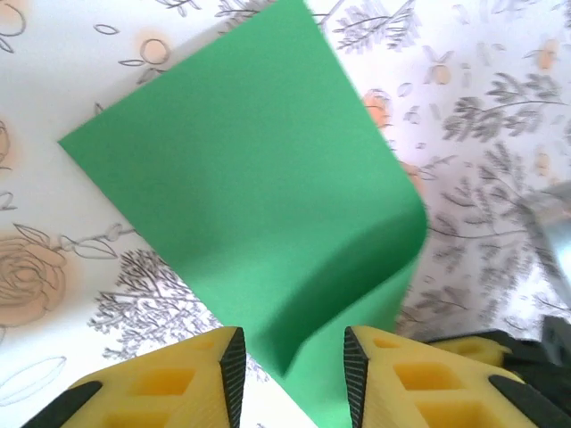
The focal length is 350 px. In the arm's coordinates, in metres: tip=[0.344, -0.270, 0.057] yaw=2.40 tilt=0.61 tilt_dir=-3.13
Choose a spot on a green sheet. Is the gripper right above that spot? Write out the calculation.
Green sheet: pixel (246, 162)
Going straight down, the gripper lands at: (243, 301)
Error right in the image ≈ 0.002 m
Error up in the image ≈ 0.052 m
Image right, in the arm's axes = (cos(yaw), sin(yaw)) = (cos(2.40), sin(2.40)) = (-0.737, 0.675)
Image up, in the arm's axes = (-sin(yaw), cos(yaw)) = (-0.675, -0.737)
Move = error right * image right + error up * image up = 0.002 * (-0.737, 0.675) + 0.052 * (-0.675, -0.737) = (-0.037, -0.037) m
Goal = tip + move = (0.344, -0.270) + (-0.037, -0.037) = (0.307, -0.307) m
Distance to move = sqrt((-0.037)^2 + (-0.037)^2) = 0.052 m
Lined up (within 0.02 m)? 0.052 >= 0.02, so no
